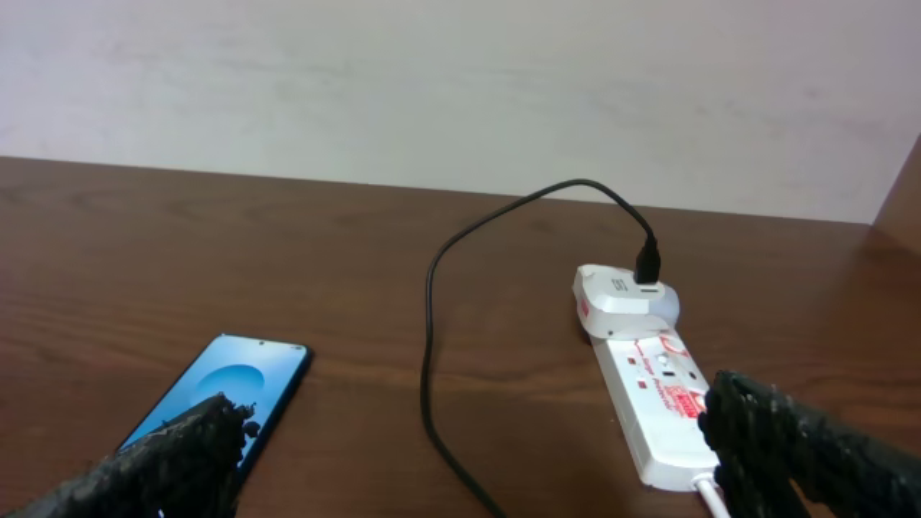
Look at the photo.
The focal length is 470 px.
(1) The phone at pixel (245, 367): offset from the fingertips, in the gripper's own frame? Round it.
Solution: Go 14 centimetres left, 13 centimetres down and 18 centimetres forward.
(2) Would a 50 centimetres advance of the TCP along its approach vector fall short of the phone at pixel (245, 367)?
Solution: No.
